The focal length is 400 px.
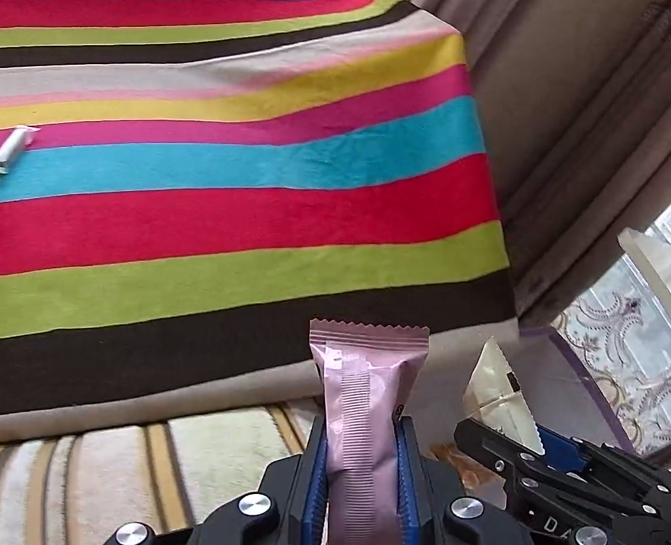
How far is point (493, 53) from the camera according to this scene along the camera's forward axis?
21.92 inches

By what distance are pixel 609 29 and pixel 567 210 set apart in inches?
16.70

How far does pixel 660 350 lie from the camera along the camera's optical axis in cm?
83.2

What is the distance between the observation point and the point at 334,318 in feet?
0.83

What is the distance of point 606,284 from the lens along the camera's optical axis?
97.1 cm

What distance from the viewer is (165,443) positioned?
5.89 inches

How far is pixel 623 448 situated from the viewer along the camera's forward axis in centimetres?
33.8

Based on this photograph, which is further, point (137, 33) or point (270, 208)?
point (137, 33)

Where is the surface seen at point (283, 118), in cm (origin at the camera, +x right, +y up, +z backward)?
(-5.5, 15.9, -39.0)

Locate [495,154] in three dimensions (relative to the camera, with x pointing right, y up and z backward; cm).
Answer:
(33.9, 26.6, -80.1)

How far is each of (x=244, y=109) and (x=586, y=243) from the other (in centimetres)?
70.3

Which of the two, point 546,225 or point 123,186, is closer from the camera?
point 123,186

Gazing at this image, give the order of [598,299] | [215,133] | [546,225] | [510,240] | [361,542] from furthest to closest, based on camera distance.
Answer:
[598,299], [510,240], [546,225], [215,133], [361,542]

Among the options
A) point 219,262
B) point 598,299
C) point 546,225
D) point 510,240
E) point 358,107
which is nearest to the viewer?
point 219,262

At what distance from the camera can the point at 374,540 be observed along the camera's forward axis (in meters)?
0.09

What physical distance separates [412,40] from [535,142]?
554 mm

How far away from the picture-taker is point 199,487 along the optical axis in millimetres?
130

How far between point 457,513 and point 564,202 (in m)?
0.85

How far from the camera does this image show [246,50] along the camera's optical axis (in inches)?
17.21

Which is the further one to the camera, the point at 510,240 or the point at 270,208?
the point at 510,240

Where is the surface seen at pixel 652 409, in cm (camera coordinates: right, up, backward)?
(90.5, -36.1, -83.8)

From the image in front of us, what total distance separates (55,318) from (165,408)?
0.267 feet

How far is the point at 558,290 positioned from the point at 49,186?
91.4cm
